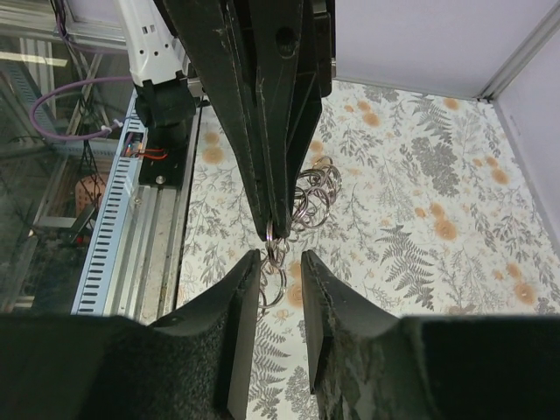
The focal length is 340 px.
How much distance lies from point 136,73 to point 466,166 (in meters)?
0.655

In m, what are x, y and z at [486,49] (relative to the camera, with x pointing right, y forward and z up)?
(0.477, 0.796, 0.387)

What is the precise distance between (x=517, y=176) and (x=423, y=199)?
0.264 m

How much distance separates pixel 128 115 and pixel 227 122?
576 millimetres

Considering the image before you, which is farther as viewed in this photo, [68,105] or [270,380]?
[68,105]

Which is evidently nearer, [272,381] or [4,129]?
[272,381]

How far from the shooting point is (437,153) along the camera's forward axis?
730mm

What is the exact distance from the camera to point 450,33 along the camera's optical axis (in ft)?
2.494

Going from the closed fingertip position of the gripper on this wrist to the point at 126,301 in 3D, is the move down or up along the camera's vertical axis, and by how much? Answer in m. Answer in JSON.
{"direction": "down", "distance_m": 0.103}

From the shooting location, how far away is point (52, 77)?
0.644 m

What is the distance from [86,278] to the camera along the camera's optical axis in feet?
1.571

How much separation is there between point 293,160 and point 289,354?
38.4cm

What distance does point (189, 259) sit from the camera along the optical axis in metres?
0.519

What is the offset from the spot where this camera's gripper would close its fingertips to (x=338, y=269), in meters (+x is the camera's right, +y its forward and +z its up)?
(0.090, 0.406, -0.072)

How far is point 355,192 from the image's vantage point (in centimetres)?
63.9

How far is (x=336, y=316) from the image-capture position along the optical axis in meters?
0.078

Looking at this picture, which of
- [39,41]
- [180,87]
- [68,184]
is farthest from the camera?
[39,41]

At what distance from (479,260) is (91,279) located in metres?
0.644

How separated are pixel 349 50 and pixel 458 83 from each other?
31.7cm

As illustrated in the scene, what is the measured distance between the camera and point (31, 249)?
0.484 meters

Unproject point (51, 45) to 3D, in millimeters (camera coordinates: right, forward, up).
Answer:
(-469, 685, 342)

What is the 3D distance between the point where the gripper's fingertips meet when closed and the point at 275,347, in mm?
373

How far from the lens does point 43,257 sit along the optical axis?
481 mm

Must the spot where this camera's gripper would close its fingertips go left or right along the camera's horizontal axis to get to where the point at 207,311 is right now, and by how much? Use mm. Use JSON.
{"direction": "left", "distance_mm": 17}

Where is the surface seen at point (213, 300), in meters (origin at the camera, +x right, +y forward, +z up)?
(-0.018, 0.090, -0.023)

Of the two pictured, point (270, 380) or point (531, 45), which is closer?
point (270, 380)

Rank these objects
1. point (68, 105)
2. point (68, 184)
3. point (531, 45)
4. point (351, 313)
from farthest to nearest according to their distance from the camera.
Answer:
1. point (531, 45)
2. point (68, 105)
3. point (68, 184)
4. point (351, 313)
